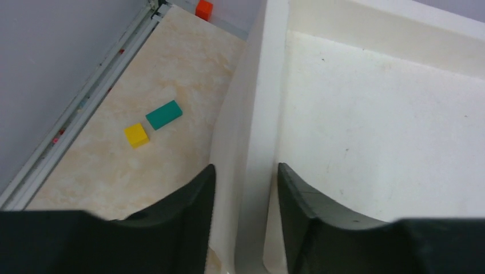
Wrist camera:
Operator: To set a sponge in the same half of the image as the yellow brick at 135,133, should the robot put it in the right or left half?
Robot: left
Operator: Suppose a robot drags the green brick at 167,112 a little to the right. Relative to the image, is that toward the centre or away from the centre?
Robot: toward the centre
